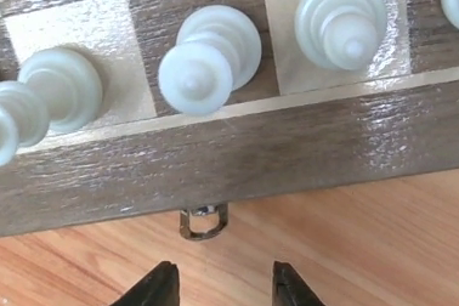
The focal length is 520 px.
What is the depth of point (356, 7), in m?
0.106
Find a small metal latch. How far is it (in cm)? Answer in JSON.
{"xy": [202, 221], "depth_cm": 15.9}
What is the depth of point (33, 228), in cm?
14.7
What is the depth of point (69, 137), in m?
0.135
